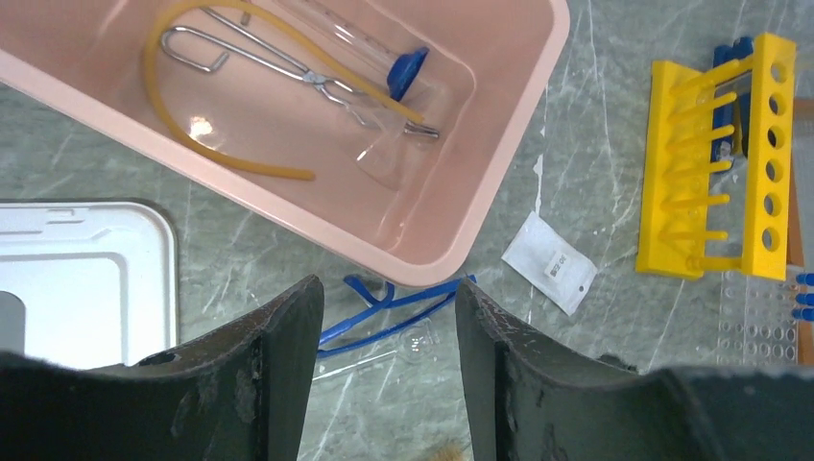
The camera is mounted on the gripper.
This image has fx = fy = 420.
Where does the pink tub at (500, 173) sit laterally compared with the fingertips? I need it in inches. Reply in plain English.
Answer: The left-right offset of the pink tub at (500, 173) with respect to the end effector is 2.4 inches to the right.
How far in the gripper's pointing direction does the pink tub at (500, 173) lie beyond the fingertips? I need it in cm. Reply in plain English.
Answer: Along the gripper's pointing direction, the pink tub at (500, 173) lies ahead of the fingertips by 9.9 centimeters.
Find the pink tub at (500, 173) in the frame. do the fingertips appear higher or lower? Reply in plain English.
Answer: The fingertips are lower in the frame.
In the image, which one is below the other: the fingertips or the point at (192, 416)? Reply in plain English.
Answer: The point at (192, 416) appears below the fingertips in the image.
